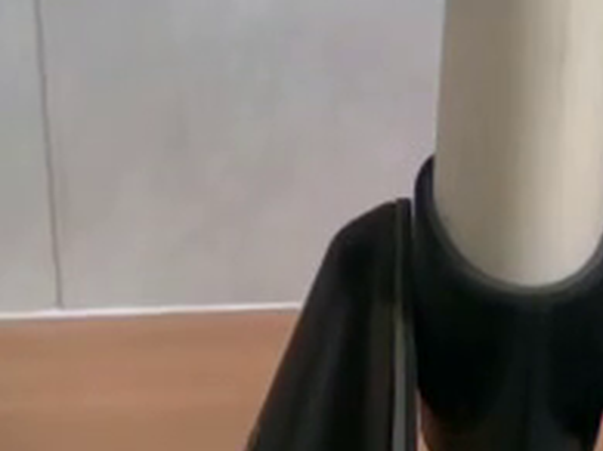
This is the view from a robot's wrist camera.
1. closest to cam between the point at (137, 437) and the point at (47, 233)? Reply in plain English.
Going with the point at (137, 437).
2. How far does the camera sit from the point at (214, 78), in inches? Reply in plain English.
27.1 inches, roughly.
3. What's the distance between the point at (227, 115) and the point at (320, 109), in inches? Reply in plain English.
Just about 2.5 inches.
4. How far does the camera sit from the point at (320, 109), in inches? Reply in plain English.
It's 27.2 inches away.
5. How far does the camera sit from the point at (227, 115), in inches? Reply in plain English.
The depth is 27.6 inches.
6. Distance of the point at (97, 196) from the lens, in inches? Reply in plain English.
Its depth is about 28.8 inches.
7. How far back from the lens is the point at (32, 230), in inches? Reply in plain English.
Looks like 29.1 inches.
